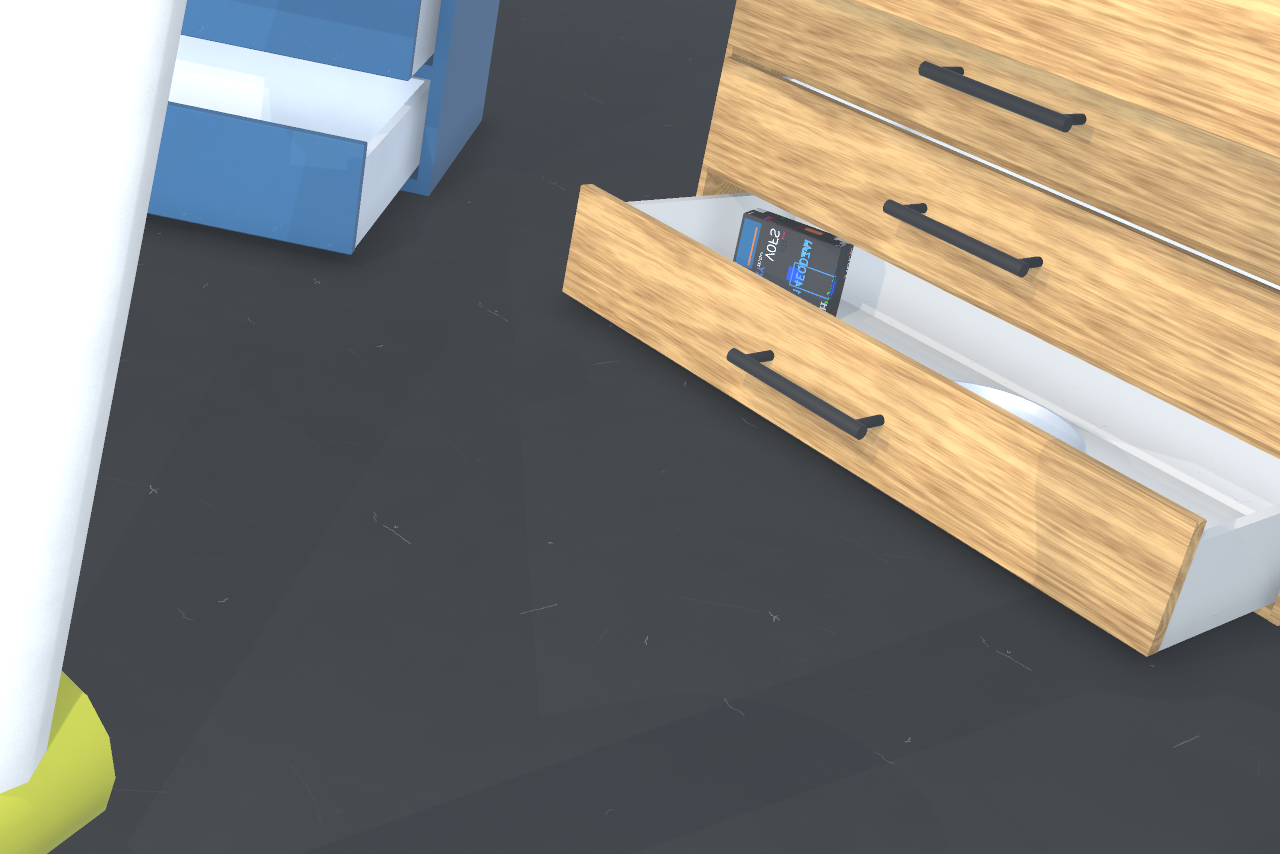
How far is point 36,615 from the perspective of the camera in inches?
19.49

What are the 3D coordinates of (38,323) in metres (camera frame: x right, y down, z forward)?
(-0.159, -0.027, 0.441)

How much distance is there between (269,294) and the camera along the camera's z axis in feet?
4.27

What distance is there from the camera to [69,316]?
444mm

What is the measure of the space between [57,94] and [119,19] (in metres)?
0.02

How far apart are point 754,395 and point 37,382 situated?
83.3cm

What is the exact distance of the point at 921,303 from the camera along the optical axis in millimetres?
1443

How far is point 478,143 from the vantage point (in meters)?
1.78

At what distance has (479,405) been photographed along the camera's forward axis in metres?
1.19

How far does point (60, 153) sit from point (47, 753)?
22.1 centimetres

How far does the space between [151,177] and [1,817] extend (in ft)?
0.71

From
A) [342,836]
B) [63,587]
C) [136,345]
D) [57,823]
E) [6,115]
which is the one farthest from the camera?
[136,345]

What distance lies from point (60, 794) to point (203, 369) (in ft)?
2.11

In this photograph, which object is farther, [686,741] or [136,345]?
[136,345]

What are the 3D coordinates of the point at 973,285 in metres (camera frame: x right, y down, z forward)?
(0.248, -0.105, 1.244)

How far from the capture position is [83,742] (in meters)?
0.56

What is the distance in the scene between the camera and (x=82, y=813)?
0.56 meters

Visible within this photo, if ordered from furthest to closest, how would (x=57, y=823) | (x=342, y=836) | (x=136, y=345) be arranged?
(x=136, y=345)
(x=342, y=836)
(x=57, y=823)

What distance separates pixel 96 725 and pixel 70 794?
0.079ft

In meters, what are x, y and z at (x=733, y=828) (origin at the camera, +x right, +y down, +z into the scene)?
(0.045, 0.195, 0.811)

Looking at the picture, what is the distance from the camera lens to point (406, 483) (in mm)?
1066

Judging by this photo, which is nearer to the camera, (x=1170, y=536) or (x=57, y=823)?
(x=57, y=823)
